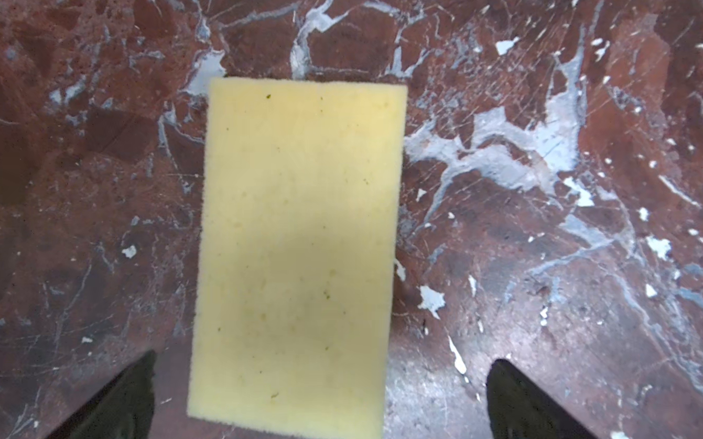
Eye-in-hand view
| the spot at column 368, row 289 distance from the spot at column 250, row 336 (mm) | 45 |
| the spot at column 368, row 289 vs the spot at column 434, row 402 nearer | spot at column 368, row 289 |
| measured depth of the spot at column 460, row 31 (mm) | 135 |
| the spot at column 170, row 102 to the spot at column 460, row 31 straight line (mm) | 122 |
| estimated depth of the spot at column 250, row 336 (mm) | 128 |
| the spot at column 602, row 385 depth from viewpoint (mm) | 145 |
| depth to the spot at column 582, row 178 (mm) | 138 |
